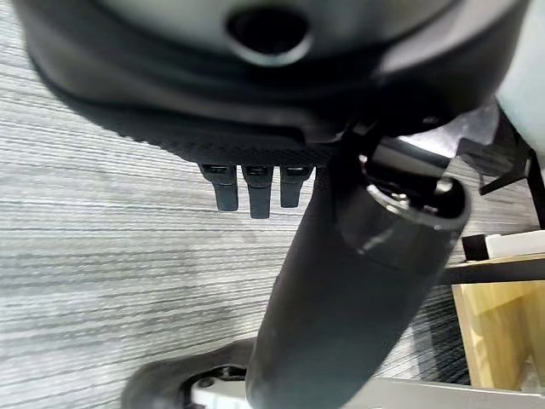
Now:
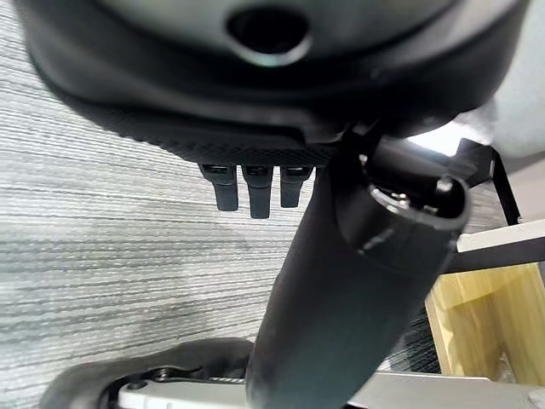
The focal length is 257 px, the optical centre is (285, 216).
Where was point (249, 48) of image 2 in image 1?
on the gripper
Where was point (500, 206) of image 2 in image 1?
[532, 204]
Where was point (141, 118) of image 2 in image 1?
on the gripper
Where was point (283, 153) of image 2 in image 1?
on the gripper
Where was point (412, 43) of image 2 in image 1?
on the gripper
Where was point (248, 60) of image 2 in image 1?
on the gripper
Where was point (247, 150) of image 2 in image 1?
on the gripper
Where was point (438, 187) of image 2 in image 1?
on the gripper
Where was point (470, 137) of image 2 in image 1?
on the gripper
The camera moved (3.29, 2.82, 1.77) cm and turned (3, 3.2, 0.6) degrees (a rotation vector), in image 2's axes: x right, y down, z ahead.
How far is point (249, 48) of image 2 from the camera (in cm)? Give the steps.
In image 1: it moves with the camera, so can't triangulate
Depth ≈ 4.4 cm
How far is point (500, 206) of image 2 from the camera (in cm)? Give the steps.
In image 1: (532, 204)
Lens distortion: small
With the camera's turn undone = (532, 204) rotated by (-3, -3.2, -0.6) degrees = (505, 215)
Shift in y = 215 - 206 = 9 px, too small to triangulate
Depth ≈ 87.0 cm
